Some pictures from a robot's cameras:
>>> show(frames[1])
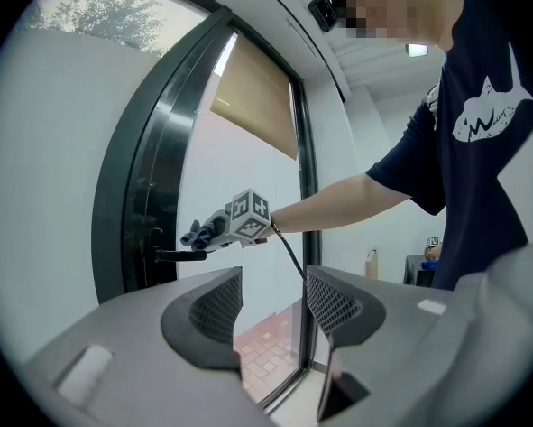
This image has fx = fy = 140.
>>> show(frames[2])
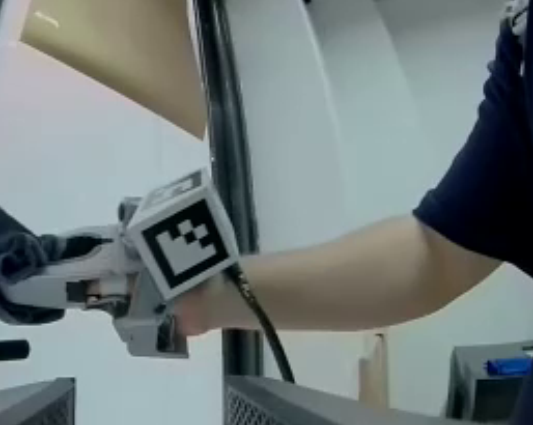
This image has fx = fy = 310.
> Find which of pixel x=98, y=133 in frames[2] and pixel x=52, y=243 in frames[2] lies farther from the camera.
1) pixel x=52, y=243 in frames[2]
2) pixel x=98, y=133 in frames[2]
2
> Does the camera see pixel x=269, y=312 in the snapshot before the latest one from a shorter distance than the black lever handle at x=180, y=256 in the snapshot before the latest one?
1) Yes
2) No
2
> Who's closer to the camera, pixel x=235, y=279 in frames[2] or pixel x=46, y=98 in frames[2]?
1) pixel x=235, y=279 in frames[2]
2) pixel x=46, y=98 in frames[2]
1
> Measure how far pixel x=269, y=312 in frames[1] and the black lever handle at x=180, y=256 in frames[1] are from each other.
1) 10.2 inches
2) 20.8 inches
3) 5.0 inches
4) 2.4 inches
2
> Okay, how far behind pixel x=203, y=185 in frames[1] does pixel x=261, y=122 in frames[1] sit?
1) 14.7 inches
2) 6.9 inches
2
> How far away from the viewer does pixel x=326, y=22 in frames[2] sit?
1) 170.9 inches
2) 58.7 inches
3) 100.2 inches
2
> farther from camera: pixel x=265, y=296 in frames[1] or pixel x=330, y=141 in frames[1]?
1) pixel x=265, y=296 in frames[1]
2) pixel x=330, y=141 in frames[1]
2
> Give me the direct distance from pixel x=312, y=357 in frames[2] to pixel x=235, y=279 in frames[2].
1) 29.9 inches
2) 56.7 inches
1
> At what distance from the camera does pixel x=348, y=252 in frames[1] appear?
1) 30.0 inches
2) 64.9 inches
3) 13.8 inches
1
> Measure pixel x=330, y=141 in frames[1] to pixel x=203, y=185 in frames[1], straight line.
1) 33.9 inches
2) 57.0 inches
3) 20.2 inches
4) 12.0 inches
1
